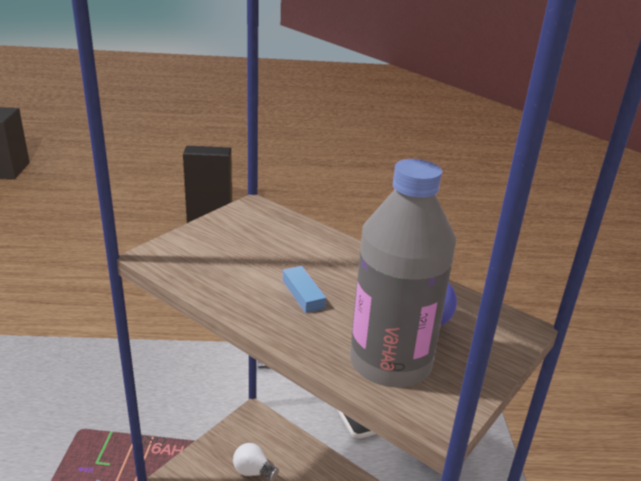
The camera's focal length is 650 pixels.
Query: What's the depth of the block at (304, 289) in this frame?
A. 0.90 m
B. 0.55 m
C. 0.34 m
Result: B
Query: Report the depth value at the bottle at (402, 280).
A. 0.27 m
B. 0.42 m
C. 0.67 m
Result: B
Query: Which one's further back, the point at (175, 212) or the bulb at (253, 462)?
A. the point at (175, 212)
B. the bulb at (253, 462)
Result: A
Query: Is the point at (310, 341) further away from the camera than the point at (589, 287)?
A. No
B. Yes
Result: A
Query: I'm trying to figure out if the point at (201, 447) or the point at (404, 366) is closer to the camera. Which?
A. the point at (404, 366)
B. the point at (201, 447)
Result: A
